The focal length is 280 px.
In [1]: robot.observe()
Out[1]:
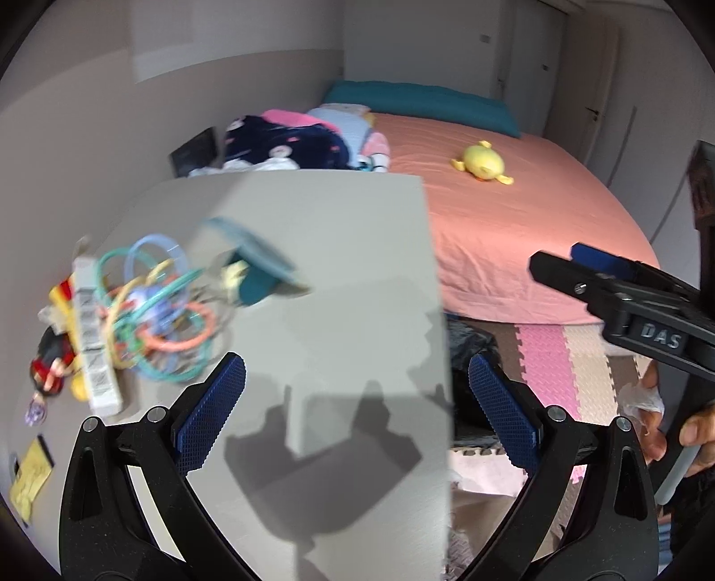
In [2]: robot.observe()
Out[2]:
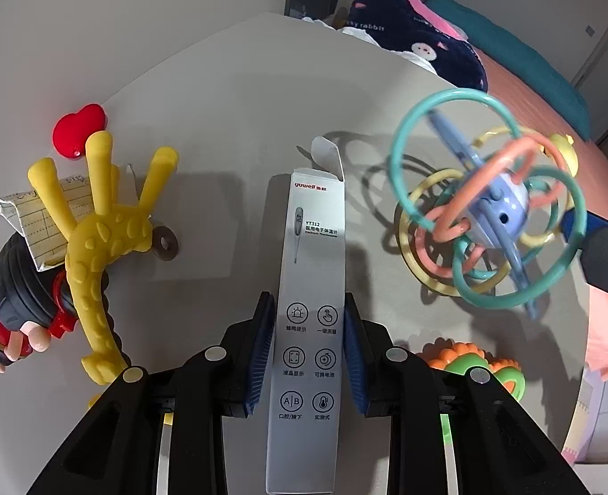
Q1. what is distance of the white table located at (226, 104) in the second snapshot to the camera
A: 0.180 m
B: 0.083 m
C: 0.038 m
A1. A

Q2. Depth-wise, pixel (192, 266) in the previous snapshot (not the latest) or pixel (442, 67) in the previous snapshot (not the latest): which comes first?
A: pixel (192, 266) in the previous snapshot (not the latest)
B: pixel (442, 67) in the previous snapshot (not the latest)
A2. A

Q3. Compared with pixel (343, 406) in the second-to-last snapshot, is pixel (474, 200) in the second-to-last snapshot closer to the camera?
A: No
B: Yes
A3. A

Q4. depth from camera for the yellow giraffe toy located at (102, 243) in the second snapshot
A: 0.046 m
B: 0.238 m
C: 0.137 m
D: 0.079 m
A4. D

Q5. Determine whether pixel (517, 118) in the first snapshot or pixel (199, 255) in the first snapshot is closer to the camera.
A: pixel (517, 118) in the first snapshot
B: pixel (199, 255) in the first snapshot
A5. B

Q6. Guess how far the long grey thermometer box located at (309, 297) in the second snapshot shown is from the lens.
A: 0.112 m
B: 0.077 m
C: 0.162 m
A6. A

